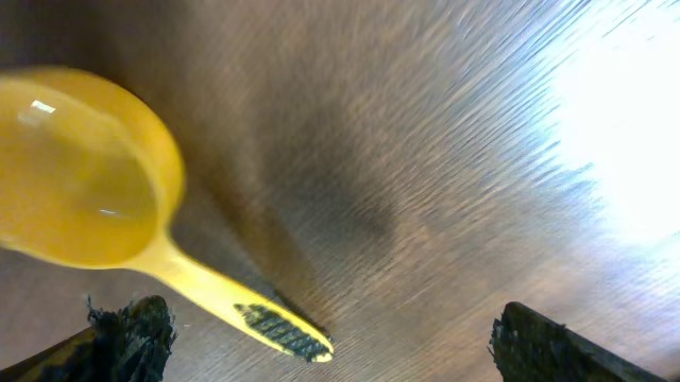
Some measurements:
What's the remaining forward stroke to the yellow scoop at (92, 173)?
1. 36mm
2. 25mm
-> 1.
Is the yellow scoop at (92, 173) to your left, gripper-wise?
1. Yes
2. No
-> 1.
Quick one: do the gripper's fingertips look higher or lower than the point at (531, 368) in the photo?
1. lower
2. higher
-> 2.
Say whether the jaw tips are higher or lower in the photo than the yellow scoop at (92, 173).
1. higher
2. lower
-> 2.
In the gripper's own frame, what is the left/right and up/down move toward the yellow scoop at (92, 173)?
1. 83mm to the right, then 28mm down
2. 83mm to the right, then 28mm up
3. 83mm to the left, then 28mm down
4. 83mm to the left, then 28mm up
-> 4.
